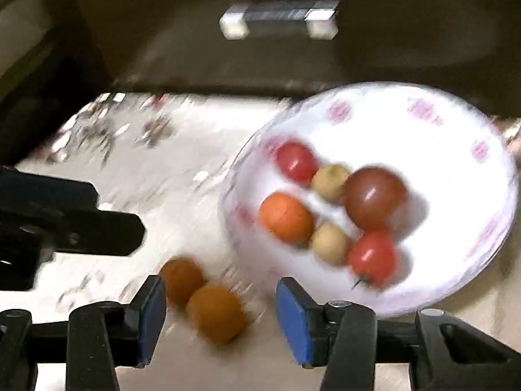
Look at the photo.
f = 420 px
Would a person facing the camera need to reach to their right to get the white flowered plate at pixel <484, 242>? no
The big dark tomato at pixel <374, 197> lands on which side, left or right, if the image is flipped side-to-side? left
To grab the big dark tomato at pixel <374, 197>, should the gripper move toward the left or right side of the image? right
